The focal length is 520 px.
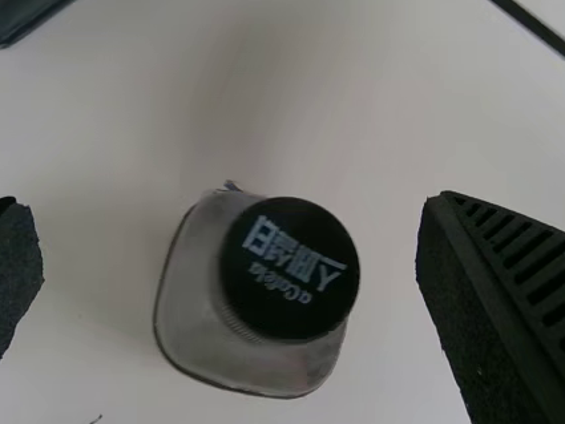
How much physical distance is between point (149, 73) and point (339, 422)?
8.97 inches

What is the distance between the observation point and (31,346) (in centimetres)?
26.2

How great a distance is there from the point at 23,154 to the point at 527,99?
33.7 centimetres

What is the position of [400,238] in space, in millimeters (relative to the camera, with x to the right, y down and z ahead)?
(72, 16, 323)

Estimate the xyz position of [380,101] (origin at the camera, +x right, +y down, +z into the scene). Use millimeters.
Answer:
(65, -74, 343)

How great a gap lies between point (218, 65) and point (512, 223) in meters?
0.257

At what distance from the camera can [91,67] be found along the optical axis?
30.4 cm

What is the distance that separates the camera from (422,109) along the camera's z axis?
1.146ft

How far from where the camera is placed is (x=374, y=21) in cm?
35.9

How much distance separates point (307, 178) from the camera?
1.044 ft

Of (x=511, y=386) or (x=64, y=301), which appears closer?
(x=511, y=386)

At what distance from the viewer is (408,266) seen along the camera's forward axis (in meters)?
0.320

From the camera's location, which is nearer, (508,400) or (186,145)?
(508,400)

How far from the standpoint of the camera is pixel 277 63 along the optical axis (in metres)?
0.333

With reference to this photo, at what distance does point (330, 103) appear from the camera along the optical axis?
335 millimetres

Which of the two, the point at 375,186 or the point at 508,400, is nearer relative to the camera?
the point at 508,400

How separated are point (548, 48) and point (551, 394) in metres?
0.389
